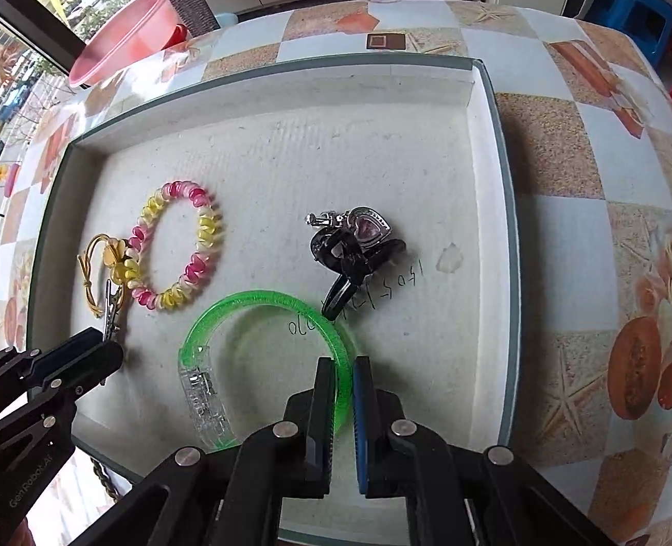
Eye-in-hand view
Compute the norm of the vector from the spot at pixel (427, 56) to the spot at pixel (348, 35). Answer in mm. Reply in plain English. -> The spot at pixel (427, 56) and the spot at pixel (348, 35) are 90 millimeters apart.
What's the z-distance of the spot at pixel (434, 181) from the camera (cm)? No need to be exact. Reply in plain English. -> The spot at pixel (434, 181) has a depth from the camera of 14 centimeters.
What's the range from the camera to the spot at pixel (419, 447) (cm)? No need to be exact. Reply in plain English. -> The camera sees the spot at pixel (419, 447) at a depth of 7 centimeters.
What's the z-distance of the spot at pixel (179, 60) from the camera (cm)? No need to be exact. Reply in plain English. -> Along the camera's viewing axis, the spot at pixel (179, 60) is 21 centimeters out.
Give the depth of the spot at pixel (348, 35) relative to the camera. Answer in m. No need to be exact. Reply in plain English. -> The spot at pixel (348, 35) has a depth from the camera of 0.17 meters.
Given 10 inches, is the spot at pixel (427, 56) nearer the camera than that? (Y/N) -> Y
